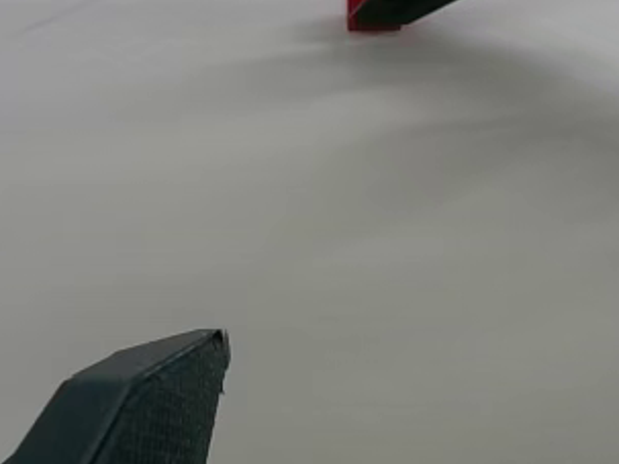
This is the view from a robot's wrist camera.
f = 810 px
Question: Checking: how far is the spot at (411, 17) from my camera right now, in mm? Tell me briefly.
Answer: Estimated at 434 millimetres.

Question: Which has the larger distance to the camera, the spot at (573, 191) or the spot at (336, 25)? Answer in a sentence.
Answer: My answer is the spot at (336, 25).

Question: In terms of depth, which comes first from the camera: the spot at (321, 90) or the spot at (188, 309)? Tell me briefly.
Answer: Going with the spot at (188, 309).

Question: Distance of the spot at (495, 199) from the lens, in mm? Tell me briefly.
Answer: About 289 millimetres.

